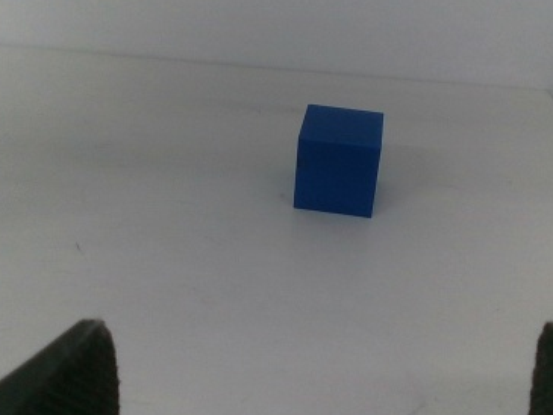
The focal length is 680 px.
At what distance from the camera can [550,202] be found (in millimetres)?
466

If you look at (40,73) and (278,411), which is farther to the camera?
(40,73)

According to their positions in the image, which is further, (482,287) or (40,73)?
(40,73)

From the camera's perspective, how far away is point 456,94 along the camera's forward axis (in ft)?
2.036

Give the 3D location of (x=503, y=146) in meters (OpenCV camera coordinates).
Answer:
(0.179, -0.048, 0.536)

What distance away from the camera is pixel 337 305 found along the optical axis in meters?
0.364

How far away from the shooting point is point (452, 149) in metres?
0.526

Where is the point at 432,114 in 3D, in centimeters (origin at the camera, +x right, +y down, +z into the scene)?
(13.4, -8.0, 58.2)

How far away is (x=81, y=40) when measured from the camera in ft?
2.129

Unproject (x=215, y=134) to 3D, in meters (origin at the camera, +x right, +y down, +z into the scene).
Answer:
(-0.047, -0.056, 0.525)

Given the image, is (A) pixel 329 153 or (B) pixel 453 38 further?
(B) pixel 453 38

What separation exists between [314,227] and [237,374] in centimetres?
13.1

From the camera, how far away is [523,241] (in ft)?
1.388

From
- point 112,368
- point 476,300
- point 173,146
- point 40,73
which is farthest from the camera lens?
point 40,73

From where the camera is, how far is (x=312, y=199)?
0.439 m

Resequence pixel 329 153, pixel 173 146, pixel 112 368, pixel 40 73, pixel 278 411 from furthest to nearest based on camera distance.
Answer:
pixel 40 73, pixel 173 146, pixel 329 153, pixel 278 411, pixel 112 368

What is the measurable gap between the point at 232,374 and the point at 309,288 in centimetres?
7.5

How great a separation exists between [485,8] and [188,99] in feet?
0.909

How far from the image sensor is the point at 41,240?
0.400 m

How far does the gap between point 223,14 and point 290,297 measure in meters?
0.349

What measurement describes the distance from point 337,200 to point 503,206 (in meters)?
0.116

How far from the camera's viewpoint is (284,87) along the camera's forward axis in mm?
611

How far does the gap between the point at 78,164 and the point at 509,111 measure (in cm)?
36.5
